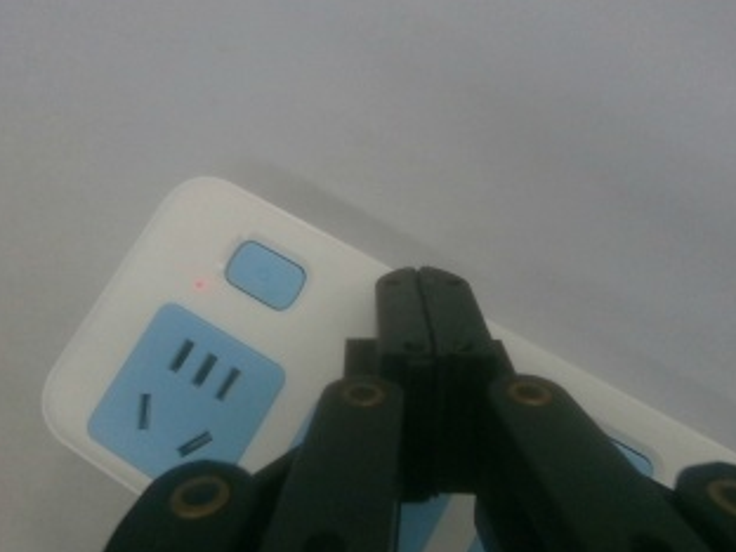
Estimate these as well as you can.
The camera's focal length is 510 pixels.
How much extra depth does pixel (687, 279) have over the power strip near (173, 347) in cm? ~2.7cm.
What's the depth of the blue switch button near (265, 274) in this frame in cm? ~11.8cm.
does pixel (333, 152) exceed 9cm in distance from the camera Yes.
